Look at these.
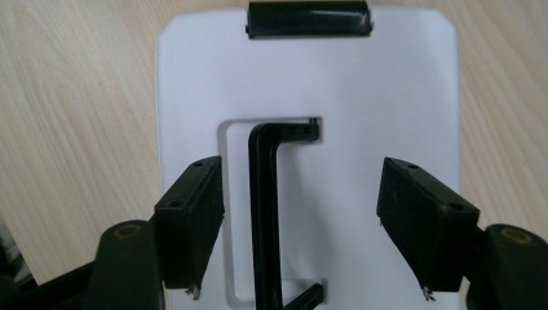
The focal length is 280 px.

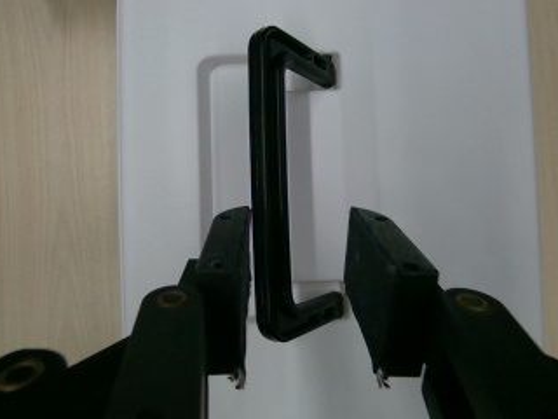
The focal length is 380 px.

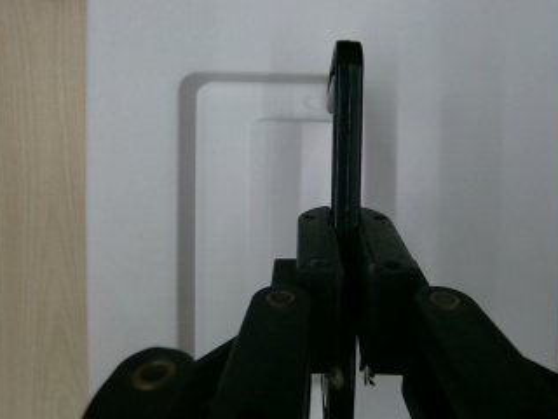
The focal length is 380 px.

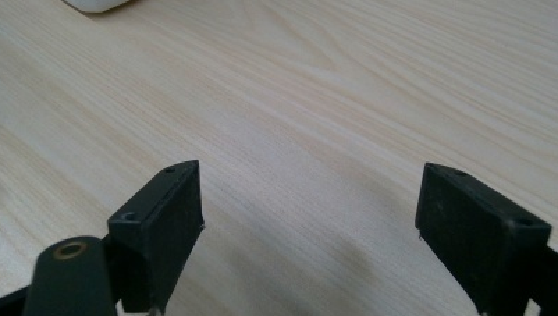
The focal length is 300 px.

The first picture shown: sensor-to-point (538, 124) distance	0.19 m
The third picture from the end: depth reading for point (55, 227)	0.29 m
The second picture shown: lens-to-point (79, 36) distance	0.29 m
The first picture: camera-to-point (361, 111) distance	0.16 m
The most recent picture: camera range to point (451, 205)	0.08 m
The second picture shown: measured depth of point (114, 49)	0.30 m
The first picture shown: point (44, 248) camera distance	0.18 m
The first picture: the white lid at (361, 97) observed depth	0.16 m
